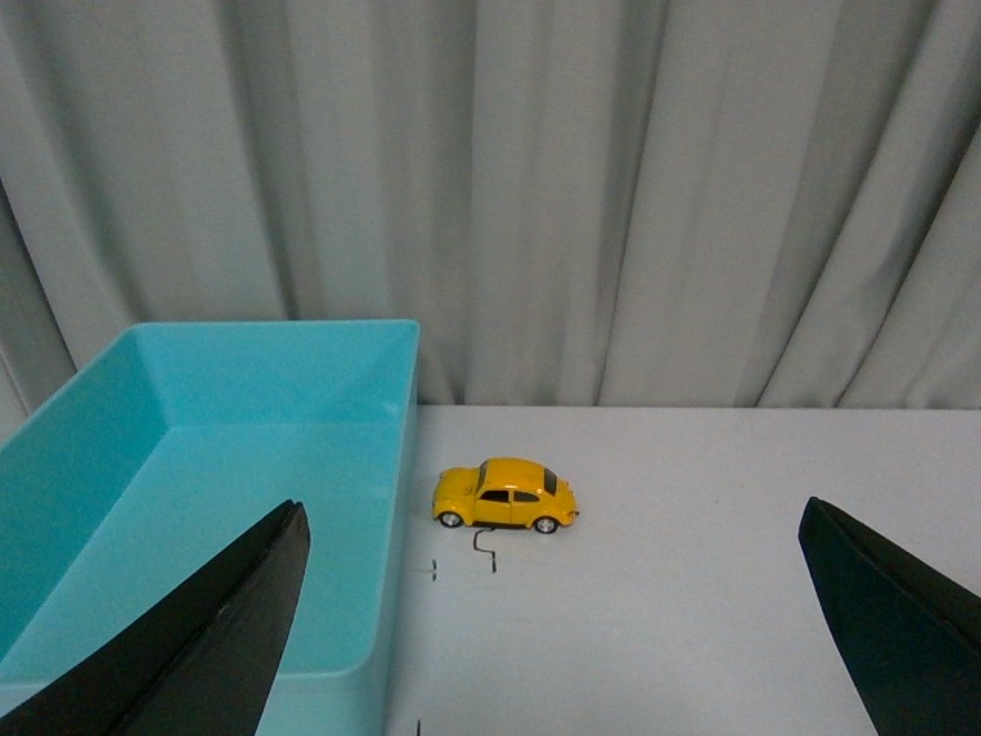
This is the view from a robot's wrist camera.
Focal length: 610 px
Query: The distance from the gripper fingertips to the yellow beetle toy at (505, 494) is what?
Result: 340 millimetres
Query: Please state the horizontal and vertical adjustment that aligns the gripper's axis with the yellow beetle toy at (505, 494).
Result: 2 millimetres to the right; 221 millimetres down
